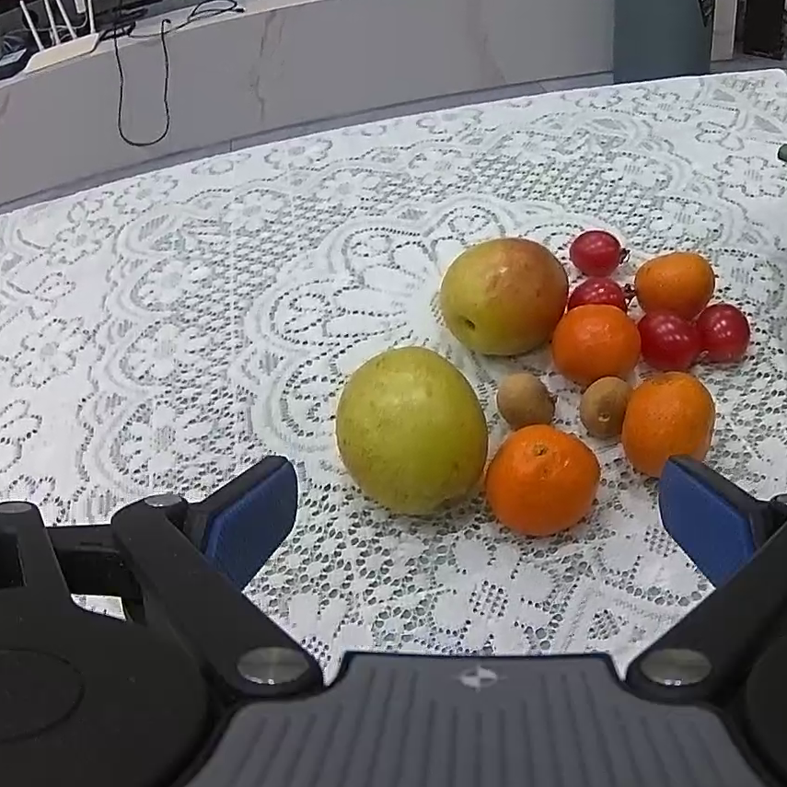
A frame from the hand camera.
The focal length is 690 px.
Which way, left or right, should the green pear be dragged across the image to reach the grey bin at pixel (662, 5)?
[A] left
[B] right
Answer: B
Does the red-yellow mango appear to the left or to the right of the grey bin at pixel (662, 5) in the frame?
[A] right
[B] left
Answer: B
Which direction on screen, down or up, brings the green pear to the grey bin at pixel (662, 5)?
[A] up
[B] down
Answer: A
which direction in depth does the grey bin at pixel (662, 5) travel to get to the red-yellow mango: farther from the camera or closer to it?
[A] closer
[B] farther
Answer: A
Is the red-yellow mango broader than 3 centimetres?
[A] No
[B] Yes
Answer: B
